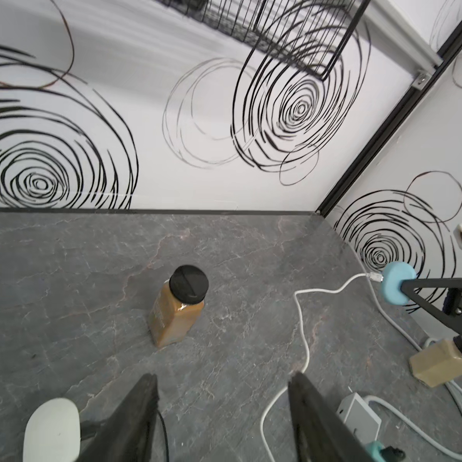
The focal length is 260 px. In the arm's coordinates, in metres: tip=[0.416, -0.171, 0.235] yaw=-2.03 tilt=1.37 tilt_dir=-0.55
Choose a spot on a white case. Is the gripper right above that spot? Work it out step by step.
White case: at (52, 430)
Spot straight below the gripper: below the image
Offset right in the image ≈ -0.067 m
Offset up in the image ≈ 0.028 m
Image right, in the arm's axes = (cos(yaw), sin(yaw)) = (cos(-2.03), sin(-2.03)) = (-0.443, -0.896)
Image up, in the arm's axes = (-sin(yaw), cos(yaw)) = (0.896, -0.443)
Move = offset right * image right + offset up * image up = -0.067 * (-0.443, -0.896) + 0.028 * (0.896, -0.443) = (0.055, 0.048) m
New position = tip + move = (0.416, -0.171) + (0.055, 0.048) = (0.471, -0.123) m
Distance to move = sqrt(0.055^2 + 0.048^2) = 0.073 m
Lined up (within 0.02 m)? 0.073 >= 0.02, so no
